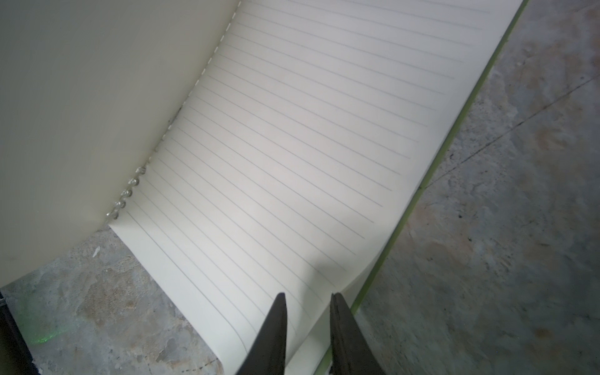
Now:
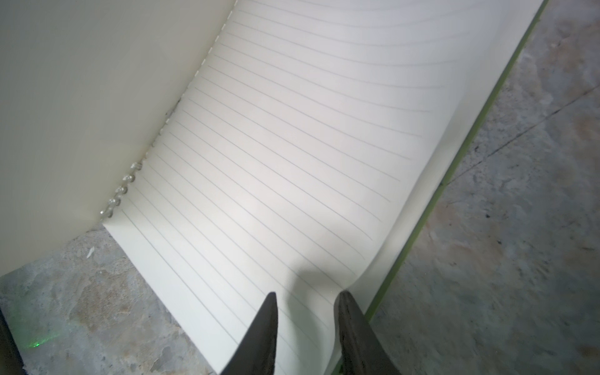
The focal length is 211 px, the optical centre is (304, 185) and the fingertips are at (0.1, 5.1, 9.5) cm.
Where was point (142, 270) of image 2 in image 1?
[147, 267]
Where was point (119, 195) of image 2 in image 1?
[124, 198]
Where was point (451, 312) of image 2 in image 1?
[427, 302]
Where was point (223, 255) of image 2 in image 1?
[223, 252]
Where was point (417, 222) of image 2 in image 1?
[398, 221]
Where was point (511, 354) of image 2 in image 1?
[478, 337]
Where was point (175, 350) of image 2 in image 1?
[179, 342]
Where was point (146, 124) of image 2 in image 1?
[150, 132]
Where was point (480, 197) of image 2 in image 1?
[454, 199]
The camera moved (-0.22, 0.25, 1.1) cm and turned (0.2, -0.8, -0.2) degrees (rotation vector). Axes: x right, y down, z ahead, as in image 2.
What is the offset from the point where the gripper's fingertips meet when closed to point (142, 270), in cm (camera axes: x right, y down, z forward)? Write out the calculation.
Match in image 1: (147, 267)
Lens distortion: small
Corrected for the turn = (147, 267) rotated by (-0.2, 0.8, 0.2) degrees = (151, 266)
Shift in x = 151 - 142 = 9 px, too small to triangulate
Depth by eye: about 14.6 cm
Right of the camera: about -11.3 cm
Down from the camera: about 5.5 cm
From the fingertips = (right, down, depth) - fingertips = (-11.3, 5.5, 14.6) - (0.1, 5.1, 9.5) = (-11.4, 0.4, 5.1) cm
If I closed now, would that point be between the fingertips? no
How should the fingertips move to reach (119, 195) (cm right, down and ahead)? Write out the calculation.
Match in image 1: (124, 198)
Lens distortion: small
Corrected for the turn = (124, 198) rotated by (-0.2, 0.8, 0.2) degrees = (129, 198)
Shift in x = 129 - 119 = 10 px
Pixels from centre = 129 - 304 = -175 px
Depth = (focal length * move right - pixels from centre * move ahead) / shift = (211 * (-0.22) - (-175) * 1.1) / 10 = (-46.42 - (-192.5)) / 10 = 146.08 / 10 = 14.6 cm
Right of the camera = (x - centre x) * depth / focal length = (119 - 304) * 14.6 / 211 = -12.8 cm
Down from the camera = (y - centre y) * depth / focal length = (195 - 185) * 14.6 / 211 = 0.7 cm
From the fingertips = (right, down, depth) - fingertips = (-12.8, 0.7, 14.6) - (0.1, 5.1, 9.5) = (-12.9, -4.4, 5.1) cm
If I closed now, would that point be between the fingertips? no
